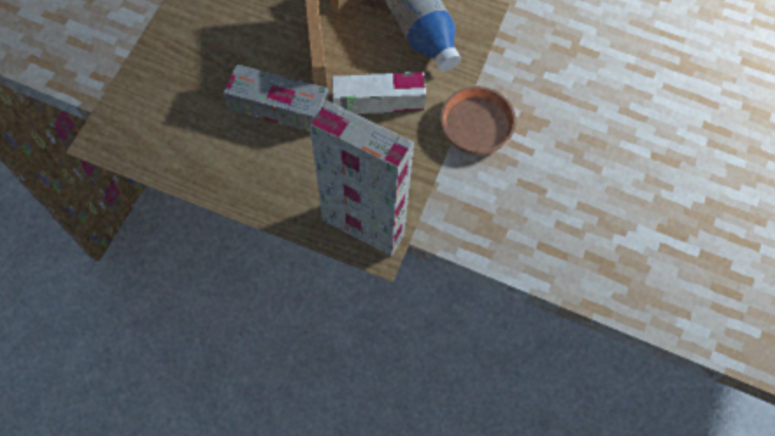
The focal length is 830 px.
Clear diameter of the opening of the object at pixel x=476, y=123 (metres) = 0.085
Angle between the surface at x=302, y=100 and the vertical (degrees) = 90
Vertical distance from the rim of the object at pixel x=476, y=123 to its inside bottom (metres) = 0.015
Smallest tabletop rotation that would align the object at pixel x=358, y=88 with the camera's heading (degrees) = 84
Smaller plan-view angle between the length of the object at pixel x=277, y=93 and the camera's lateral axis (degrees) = 16
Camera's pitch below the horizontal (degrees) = 68
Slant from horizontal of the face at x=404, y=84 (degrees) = 0
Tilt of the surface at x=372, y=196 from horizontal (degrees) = 90
